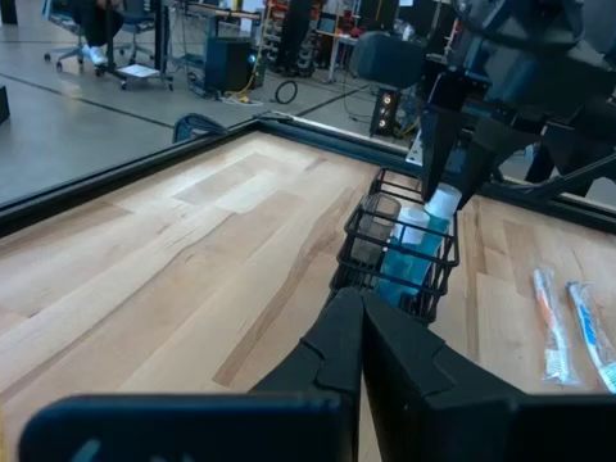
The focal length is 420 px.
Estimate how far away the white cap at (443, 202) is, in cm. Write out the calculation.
True size ≈ 2.7 cm
Endpoints: (435, 216), (454, 187)
Size in pixels = sqrt((454 - 435)^2 + (216 - 187)^2) = 35 px
Depth = focal length * true size / size in pixels = 420 * 2.7 / 35 = 32.4 cm
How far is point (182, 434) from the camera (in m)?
0.04
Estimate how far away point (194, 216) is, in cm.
46.5
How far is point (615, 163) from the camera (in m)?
0.69
